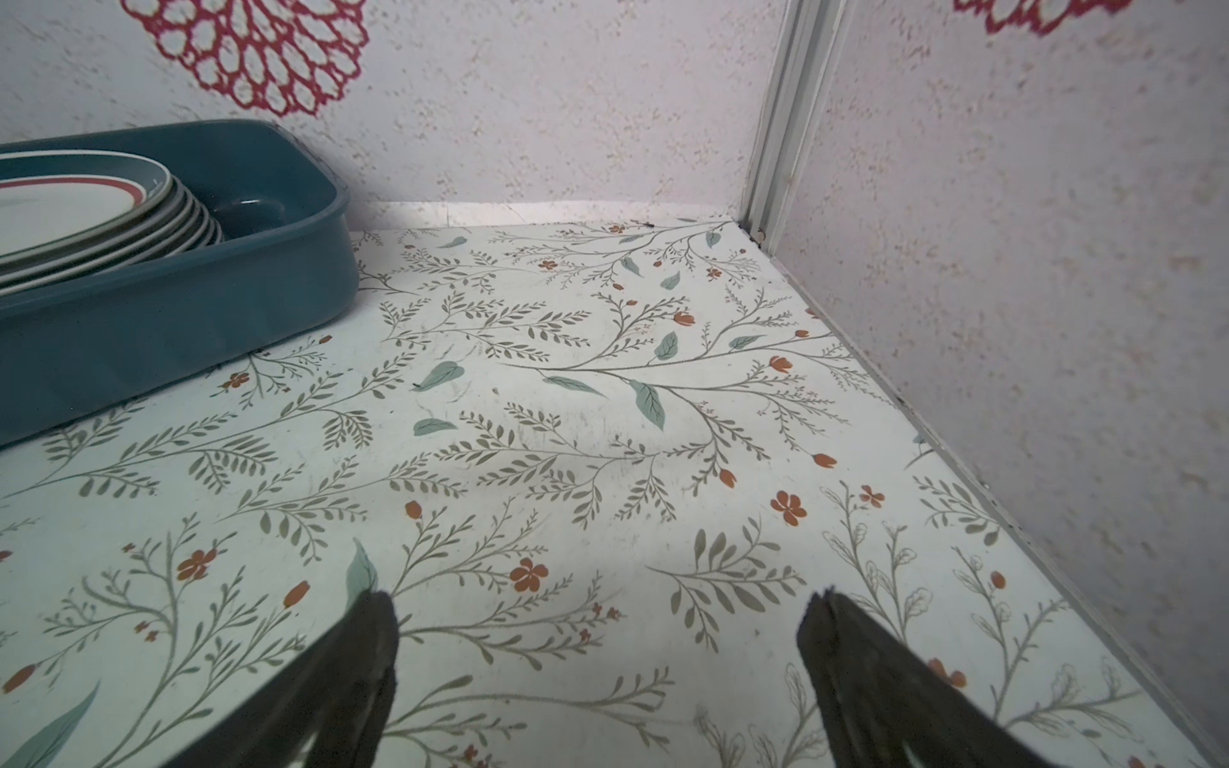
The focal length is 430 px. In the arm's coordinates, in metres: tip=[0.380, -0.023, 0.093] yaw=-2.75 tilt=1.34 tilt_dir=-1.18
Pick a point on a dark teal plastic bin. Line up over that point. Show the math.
Dark teal plastic bin: at (100, 337)
Spot straight below the gripper: (600, 727)
Error right in the picture ≈ -0.243 m
Error up in the picture ≈ 0.130 m
Picture right, in the arm's axes = (cos(yaw), sin(yaw)) = (cos(-2.75), sin(-2.75)) = (-0.924, -0.382)
Picture up, in the arm's axes = (-sin(yaw), cos(yaw)) = (0.382, -0.924)
Move = error right × picture right + error up × picture up = -0.243 × (-0.924, -0.382) + 0.130 × (0.382, -0.924) = (0.274, -0.027) m
New position = tip + move = (0.380, -0.023) + (0.274, -0.027) = (0.654, -0.050) m
Length of the move = √(0.274² + (-0.027)²) = 0.275 m
Lined up to begin with (within 0.02 m)? 0.275 ≥ 0.02, so no
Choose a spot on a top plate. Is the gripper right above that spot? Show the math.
Top plate: at (125, 185)
Spot straight below the gripper: (600, 727)
Error right in the picture ≈ -0.330 m
Error up in the picture ≈ 0.265 m
Picture right, in the arm's axes = (cos(yaw), sin(yaw)) = (cos(-2.75), sin(-2.75)) = (-0.924, -0.382)
Picture up, in the arm's axes = (-sin(yaw), cos(yaw)) = (0.382, -0.924)
Move = error right × picture right + error up × picture up = -0.330 × (-0.924, -0.382) + 0.265 × (0.382, -0.924) = (0.406, -0.119) m
New position = tip + move = (0.380, -0.023) + (0.406, -0.119) = (0.786, -0.142) m
Length of the move = √(0.406² + (-0.119)²) = 0.423 m
Lined up (within 0.02 m)? 0.423 ≥ 0.02, so no
